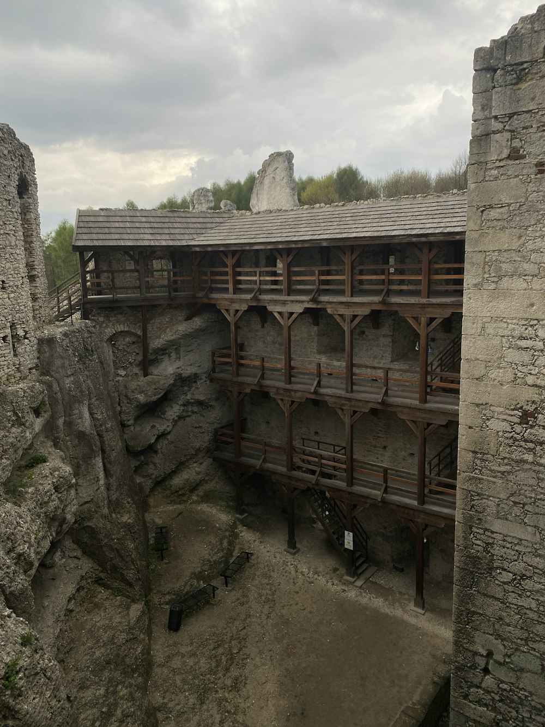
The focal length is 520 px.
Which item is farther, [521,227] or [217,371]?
[217,371]

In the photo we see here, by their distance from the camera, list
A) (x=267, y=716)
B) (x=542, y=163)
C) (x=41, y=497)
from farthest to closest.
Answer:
(x=267, y=716) → (x=41, y=497) → (x=542, y=163)

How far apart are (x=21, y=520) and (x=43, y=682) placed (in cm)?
218

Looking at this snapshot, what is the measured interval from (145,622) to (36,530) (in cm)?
450

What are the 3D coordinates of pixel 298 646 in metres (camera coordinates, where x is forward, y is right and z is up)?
(11.22, 0.55, -6.06)

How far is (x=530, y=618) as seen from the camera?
18.9 feet

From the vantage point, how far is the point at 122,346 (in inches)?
570

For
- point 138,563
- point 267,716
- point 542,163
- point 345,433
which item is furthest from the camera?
point 345,433

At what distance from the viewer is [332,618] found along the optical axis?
12062 mm

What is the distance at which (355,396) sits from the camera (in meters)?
13.0

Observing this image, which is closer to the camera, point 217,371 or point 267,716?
point 267,716

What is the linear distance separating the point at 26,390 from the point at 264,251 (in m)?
8.36

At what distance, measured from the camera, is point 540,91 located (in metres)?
5.15

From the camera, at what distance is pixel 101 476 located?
11.2 meters

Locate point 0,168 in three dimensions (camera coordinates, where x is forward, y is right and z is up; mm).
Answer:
(9305, -4837, 3457)

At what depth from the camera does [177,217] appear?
15938 mm

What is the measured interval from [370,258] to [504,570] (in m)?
9.68

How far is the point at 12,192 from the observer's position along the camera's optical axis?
9.70m

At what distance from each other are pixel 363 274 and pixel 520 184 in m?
9.15

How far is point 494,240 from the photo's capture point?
216 inches

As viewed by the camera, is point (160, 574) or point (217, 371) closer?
point (160, 574)

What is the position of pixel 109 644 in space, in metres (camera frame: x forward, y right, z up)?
(9.55, -2.97, -5.12)

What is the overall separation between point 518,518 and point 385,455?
28.5 ft
